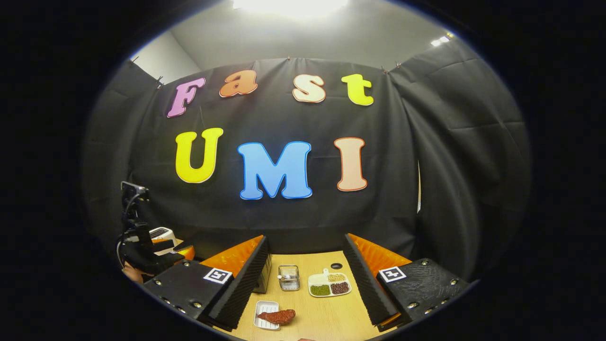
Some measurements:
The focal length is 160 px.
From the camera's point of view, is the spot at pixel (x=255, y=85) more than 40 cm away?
Yes
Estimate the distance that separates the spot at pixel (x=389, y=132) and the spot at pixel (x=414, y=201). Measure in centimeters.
The distance is about 46.7 cm.
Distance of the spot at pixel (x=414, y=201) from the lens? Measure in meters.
Depth: 0.665 m.
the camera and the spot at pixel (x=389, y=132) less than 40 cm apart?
No
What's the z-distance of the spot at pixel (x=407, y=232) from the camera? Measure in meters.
0.658 m or so.
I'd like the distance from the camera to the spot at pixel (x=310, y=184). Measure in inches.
Estimated at 28.4 in.
